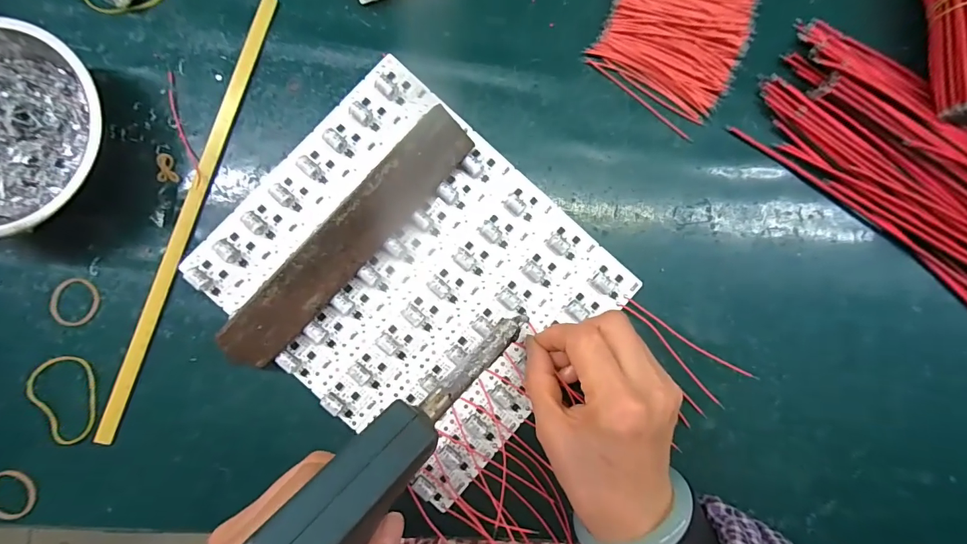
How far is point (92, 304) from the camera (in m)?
0.27
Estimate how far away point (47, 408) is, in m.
0.26
